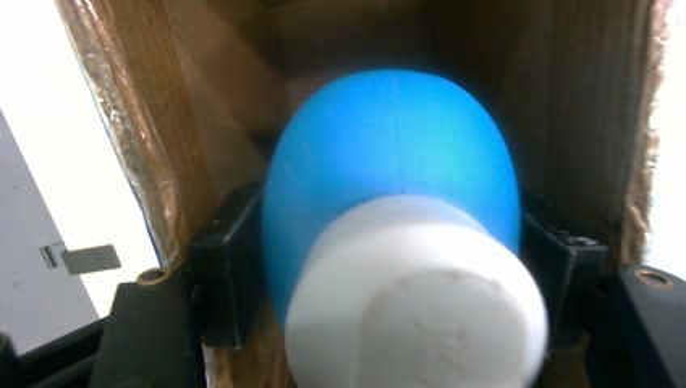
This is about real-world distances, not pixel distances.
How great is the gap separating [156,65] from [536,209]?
90mm

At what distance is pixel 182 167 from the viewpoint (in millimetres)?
70

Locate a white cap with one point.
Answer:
(395, 235)

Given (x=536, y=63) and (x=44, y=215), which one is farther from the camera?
(x=44, y=215)

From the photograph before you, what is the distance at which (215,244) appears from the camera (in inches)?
2.71

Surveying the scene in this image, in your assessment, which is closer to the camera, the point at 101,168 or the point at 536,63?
the point at 536,63

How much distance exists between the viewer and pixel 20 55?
0.233 meters

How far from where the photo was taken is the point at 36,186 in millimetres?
266

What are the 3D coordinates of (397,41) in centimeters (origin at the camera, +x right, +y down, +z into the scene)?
(3.3, -9.4, 21.4)

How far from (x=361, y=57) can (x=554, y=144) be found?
0.154 meters

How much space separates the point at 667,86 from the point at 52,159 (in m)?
0.334

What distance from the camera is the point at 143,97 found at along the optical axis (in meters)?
0.068

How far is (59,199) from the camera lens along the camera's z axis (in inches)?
10.54

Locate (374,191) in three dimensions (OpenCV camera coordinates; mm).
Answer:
(6, -1, 73)

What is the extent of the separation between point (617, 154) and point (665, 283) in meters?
0.025

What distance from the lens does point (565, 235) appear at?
0.071 meters

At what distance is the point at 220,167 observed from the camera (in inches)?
3.55

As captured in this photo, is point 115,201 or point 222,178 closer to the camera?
point 222,178
